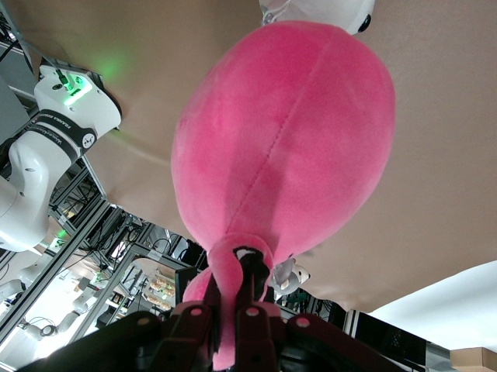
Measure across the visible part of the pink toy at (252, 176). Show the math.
Real span: about 10.9 cm
Endpoints: (180, 118), (328, 237)
Span in the image = sqrt((328 - 180)^2 + (237 - 118)^2) = 190 px
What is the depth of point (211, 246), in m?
0.158
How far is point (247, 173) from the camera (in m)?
0.148
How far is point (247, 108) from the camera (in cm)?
15.2
